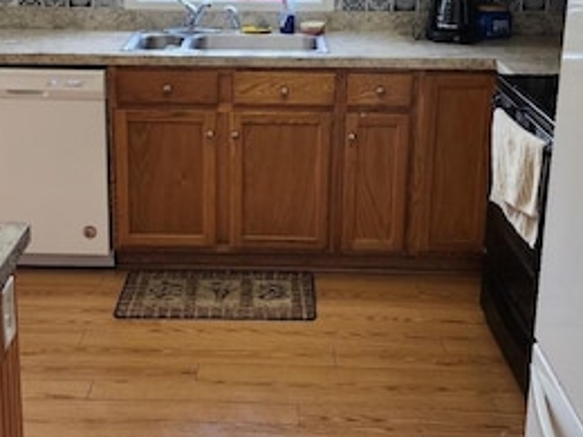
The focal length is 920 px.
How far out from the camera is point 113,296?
11.5ft

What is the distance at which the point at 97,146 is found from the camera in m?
3.50

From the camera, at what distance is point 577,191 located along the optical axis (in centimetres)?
162

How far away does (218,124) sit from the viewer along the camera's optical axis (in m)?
3.51

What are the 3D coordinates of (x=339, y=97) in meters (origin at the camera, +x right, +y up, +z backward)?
(0.18, 0.46, -3.48)

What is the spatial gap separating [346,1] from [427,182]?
3.01 feet

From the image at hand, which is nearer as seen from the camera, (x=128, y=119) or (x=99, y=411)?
(x=99, y=411)

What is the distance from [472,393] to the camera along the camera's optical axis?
2.93 m

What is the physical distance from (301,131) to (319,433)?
1.27 m

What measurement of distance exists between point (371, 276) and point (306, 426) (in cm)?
113

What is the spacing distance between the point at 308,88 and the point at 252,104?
0.73 feet

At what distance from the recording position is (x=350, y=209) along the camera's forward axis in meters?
3.64

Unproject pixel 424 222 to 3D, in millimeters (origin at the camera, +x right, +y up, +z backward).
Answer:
(520, -13, -3653)

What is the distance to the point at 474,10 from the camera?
3722 mm

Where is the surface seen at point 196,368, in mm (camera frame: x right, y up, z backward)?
(-313, -485, -3020)

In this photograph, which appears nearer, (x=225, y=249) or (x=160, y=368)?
(x=160, y=368)

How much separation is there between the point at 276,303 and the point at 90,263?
31.8 inches

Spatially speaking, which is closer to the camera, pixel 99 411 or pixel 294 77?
pixel 99 411

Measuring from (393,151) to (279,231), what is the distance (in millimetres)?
554

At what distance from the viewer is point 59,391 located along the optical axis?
285cm

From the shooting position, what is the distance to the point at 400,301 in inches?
140
